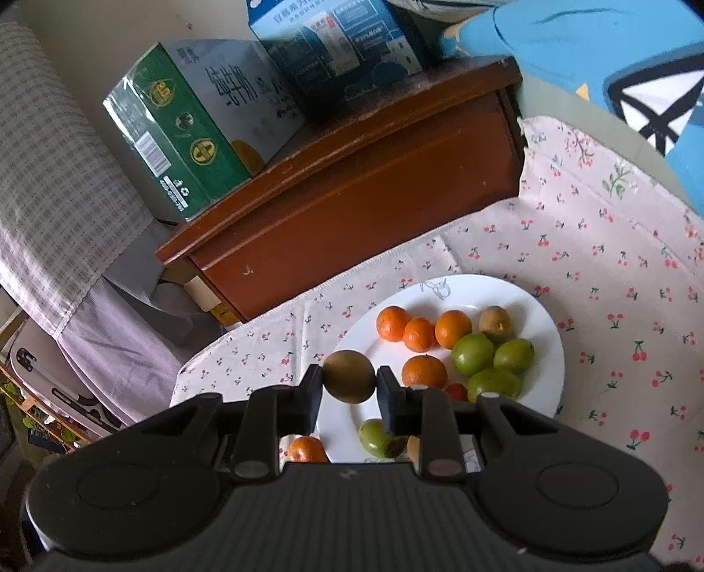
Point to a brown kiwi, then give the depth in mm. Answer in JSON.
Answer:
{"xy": [350, 376], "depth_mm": 131}

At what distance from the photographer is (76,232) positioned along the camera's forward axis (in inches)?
17.54

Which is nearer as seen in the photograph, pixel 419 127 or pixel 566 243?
pixel 566 243

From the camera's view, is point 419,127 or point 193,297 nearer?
point 419,127

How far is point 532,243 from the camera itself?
0.953 feet

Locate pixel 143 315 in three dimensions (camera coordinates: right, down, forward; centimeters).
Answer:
(-38.6, 3.7, 53.2)

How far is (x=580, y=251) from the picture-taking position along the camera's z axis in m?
0.25

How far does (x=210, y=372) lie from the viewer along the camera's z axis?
42.3 cm

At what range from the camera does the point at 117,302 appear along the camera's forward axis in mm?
501

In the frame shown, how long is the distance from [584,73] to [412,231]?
0.883 ft

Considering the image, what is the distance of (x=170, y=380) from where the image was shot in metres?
0.60

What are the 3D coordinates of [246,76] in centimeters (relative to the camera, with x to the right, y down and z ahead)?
(-14.3, -30.9, 37.1)

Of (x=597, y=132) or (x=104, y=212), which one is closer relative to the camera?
(x=597, y=132)

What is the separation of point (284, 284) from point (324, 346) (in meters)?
0.12

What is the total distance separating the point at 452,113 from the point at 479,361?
9.92 inches

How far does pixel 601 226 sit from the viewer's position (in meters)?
0.22

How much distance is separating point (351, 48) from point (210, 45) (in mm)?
224

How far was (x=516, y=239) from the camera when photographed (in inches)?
12.05
